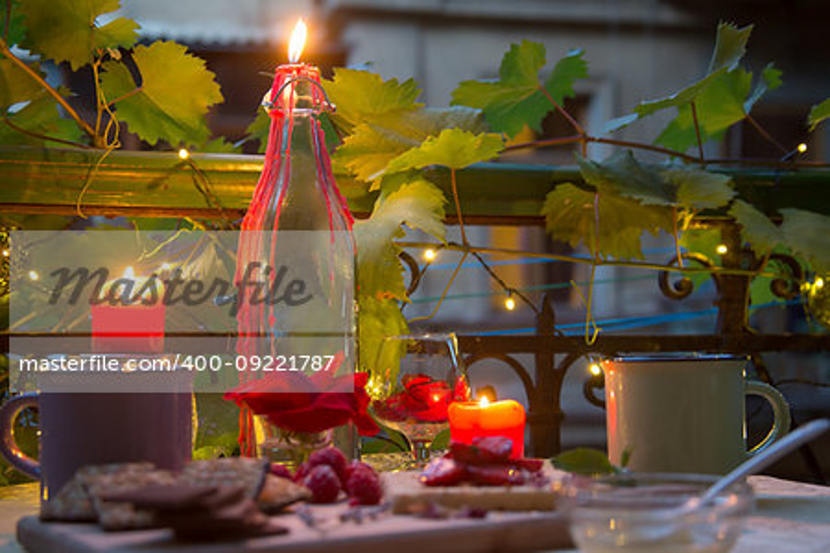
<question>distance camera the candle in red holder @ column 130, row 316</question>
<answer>~96.8 centimetres</answer>
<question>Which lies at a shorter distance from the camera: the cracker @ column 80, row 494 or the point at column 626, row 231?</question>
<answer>the cracker @ column 80, row 494</answer>
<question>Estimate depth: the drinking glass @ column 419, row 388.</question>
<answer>~105.1 centimetres</answer>
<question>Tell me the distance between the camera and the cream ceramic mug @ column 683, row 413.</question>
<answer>~97.8 centimetres</answer>
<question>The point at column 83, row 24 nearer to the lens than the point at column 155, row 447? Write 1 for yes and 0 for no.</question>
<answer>0</answer>
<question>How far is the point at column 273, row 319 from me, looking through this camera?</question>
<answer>~108.0 centimetres</answer>
